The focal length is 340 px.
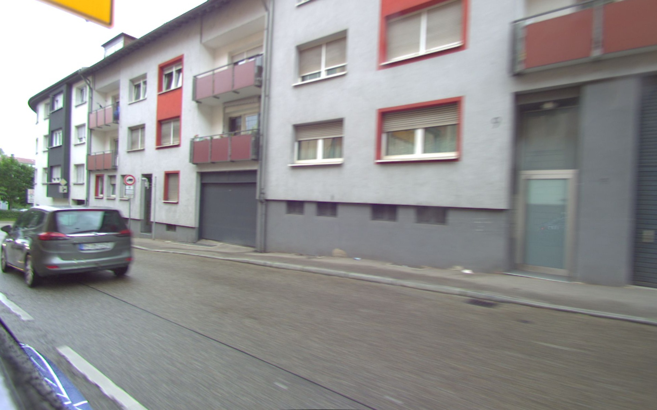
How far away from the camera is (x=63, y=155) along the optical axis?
2586 cm

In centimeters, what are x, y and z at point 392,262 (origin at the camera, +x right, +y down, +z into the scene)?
(193, 160, 956)

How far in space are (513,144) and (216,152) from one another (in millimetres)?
10998

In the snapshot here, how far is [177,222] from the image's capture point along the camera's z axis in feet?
54.1

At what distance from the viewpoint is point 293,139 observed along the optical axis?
1215 cm

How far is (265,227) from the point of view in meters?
12.8

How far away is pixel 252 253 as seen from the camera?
42.9ft

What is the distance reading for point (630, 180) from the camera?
646 cm

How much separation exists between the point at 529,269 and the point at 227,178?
11.3 meters

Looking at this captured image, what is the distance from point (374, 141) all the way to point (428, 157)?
63.8 inches

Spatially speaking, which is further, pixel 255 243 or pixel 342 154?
pixel 255 243

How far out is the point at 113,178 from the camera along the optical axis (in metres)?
21.7

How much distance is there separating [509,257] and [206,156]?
12.0 meters

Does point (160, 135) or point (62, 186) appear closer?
point (160, 135)

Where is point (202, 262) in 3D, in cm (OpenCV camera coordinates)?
(-391, 186, 1105)

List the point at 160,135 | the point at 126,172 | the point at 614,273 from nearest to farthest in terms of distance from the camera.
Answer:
the point at 614,273
the point at 160,135
the point at 126,172

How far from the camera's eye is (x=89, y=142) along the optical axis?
23.6m

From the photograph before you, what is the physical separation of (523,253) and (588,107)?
11.2ft

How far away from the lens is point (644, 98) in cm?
647

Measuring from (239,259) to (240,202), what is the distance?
11.8 feet

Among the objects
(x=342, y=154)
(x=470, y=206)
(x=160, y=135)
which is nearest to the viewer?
(x=470, y=206)

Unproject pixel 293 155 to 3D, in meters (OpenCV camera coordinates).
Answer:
(-1.07, -1.68, 12.13)

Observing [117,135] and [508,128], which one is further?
[117,135]
